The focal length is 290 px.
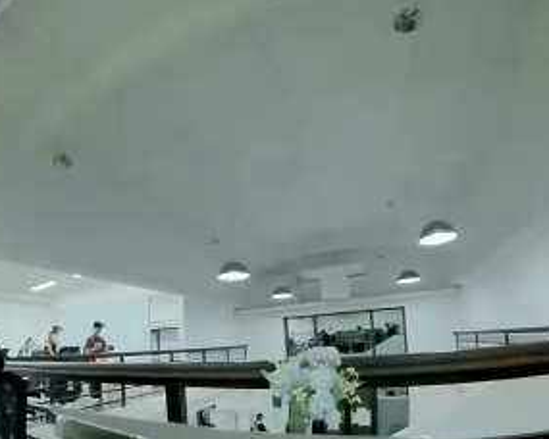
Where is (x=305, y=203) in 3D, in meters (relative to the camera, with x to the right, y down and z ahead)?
(0.478, -0.259, 4.706)

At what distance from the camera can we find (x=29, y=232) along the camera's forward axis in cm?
269.5

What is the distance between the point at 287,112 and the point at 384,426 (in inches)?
263.75

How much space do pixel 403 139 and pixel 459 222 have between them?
7.046 feet

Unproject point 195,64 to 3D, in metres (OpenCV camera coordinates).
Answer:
(-0.668, -1.468, 2.656)

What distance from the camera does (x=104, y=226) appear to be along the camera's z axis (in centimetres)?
343.6

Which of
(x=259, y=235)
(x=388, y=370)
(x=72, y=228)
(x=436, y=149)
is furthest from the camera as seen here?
(x=259, y=235)

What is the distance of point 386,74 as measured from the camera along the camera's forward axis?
2.953 meters

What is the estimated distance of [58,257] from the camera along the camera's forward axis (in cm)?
311.2

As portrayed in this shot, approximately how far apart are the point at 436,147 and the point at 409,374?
3.772 meters

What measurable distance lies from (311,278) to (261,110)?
12.993 feet

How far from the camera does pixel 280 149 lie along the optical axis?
12.342 feet

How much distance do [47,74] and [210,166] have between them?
2.078 metres

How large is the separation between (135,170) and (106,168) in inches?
13.37

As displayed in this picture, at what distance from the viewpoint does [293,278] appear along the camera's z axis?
21.417 ft

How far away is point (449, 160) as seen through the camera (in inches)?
152.74

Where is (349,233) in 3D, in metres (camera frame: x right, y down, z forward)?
(1.395, 0.237, 5.531)

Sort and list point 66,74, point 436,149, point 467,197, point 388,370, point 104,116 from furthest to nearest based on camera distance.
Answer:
point 467,197 → point 436,149 → point 104,116 → point 66,74 → point 388,370

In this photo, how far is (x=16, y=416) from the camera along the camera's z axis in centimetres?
57.3

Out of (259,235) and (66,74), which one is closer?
(66,74)

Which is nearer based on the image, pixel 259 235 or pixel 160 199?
pixel 160 199

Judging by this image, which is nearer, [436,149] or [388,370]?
[388,370]

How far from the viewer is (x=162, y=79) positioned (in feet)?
8.642
